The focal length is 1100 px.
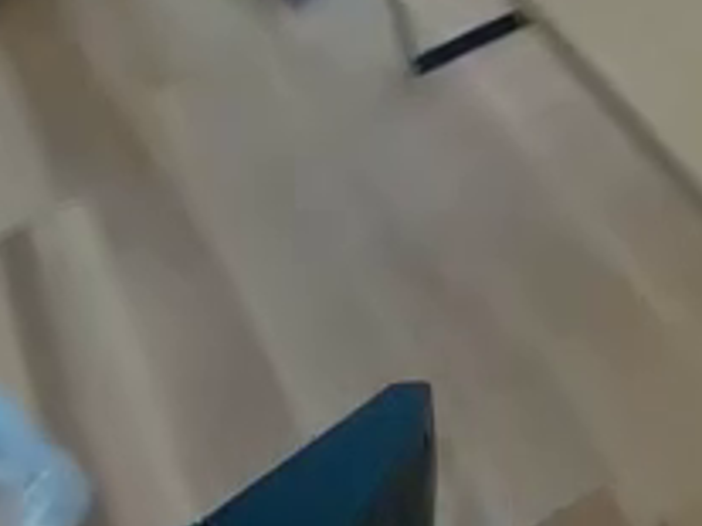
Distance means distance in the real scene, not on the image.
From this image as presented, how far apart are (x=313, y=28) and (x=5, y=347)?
20.9 centimetres

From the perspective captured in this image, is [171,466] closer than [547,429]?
No

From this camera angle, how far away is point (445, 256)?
0.446m

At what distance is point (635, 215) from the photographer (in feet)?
1.420

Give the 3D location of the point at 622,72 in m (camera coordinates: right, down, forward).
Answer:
(0.071, -0.049, 0.277)

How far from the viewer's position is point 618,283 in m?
0.415

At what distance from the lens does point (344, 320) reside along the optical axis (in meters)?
0.440

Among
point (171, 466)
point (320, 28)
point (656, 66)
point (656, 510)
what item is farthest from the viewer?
point (320, 28)

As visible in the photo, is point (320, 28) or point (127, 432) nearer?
point (127, 432)

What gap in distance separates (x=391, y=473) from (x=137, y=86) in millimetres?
501

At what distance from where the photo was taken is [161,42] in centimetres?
58.1

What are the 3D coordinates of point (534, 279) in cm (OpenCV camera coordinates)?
(7.3, 0.7, 42.7)

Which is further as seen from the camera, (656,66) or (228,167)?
(228,167)

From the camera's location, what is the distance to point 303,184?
49.3 centimetres

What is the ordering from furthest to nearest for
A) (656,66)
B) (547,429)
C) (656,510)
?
(547,429) > (656,510) > (656,66)

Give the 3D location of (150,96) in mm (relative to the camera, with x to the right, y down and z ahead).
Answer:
(-93, -81, 556)

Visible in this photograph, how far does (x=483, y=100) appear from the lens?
1.626ft

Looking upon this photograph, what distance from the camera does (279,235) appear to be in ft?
1.569

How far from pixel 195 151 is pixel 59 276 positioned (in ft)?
0.268

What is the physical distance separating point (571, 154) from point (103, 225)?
0.208 meters

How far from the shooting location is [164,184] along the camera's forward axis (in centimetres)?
51.6

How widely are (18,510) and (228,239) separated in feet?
0.443

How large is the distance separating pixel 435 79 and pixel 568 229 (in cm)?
11.4
